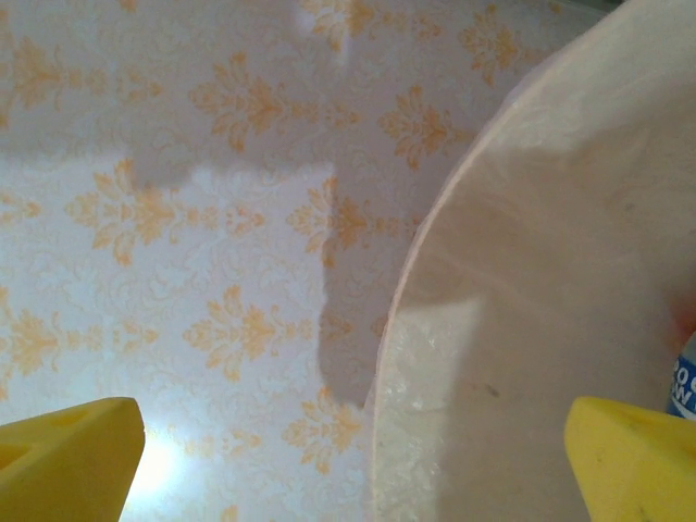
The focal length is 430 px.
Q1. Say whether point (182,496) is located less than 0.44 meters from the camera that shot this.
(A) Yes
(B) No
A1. A

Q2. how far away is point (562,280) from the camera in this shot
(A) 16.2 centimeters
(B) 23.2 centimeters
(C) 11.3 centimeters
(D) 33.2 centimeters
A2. A

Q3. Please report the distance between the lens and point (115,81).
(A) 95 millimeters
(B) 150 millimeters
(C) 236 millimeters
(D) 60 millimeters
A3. C

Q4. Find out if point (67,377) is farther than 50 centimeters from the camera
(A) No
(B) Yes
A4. A

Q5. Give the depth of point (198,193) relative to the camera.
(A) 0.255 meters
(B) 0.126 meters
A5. A

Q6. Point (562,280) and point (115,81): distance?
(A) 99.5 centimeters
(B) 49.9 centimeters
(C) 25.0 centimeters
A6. C

